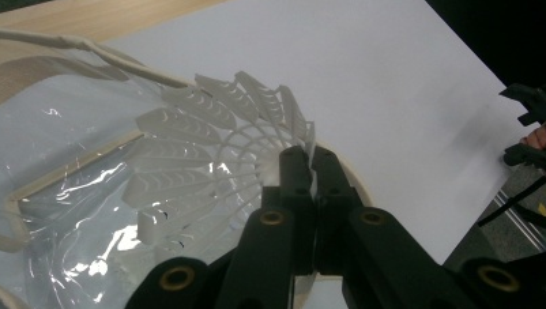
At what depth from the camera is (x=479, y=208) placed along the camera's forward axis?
455 mm

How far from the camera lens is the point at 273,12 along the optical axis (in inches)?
18.52

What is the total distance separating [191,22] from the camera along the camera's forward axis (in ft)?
1.379

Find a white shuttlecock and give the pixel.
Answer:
(213, 146)

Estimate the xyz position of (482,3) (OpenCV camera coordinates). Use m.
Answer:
(0.450, -0.325, 0.622)

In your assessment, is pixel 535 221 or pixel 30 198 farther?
pixel 535 221

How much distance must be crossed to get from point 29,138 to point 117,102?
3.70 inches

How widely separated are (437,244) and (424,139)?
0.162 metres

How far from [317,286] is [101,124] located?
313 millimetres

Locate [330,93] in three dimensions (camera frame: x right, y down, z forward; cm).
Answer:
(8.7, -9.3, 44.8)

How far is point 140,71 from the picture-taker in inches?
6.69

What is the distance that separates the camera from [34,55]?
209mm

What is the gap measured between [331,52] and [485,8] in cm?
41.8

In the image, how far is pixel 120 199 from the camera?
0.318 m

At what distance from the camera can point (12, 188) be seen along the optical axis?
0.291m

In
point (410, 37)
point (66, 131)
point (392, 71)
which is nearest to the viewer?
point (66, 131)

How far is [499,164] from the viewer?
1.639ft

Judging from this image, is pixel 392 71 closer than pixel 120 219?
No
